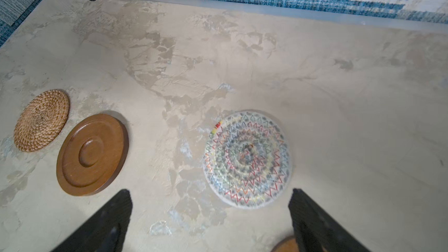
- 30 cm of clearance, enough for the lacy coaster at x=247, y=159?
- Yes.
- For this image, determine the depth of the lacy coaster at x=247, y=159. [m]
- Around 0.215 m.
